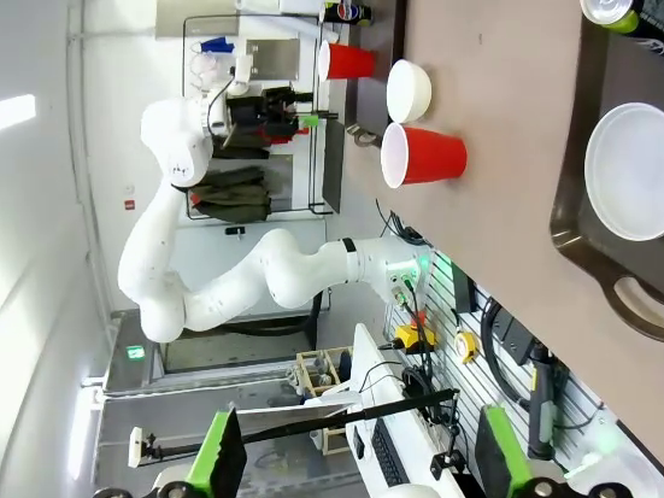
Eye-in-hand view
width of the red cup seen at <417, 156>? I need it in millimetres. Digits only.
75
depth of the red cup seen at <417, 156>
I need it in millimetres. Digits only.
583
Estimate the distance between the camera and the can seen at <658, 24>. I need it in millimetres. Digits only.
204
